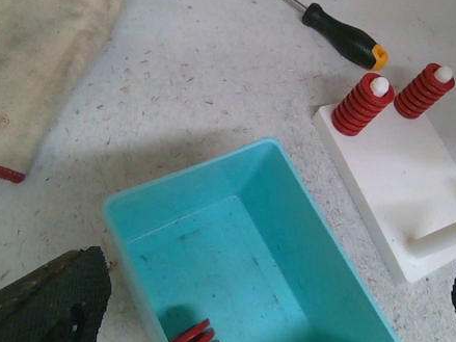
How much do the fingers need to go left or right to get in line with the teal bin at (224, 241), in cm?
left: 4.2cm
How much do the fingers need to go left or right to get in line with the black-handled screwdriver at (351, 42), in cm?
right: 6.5cm
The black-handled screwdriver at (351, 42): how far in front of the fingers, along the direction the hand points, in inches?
about 13.2in
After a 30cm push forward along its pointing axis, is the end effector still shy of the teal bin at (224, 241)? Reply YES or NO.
NO
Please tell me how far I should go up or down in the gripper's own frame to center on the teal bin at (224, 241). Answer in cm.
down: 11.6cm
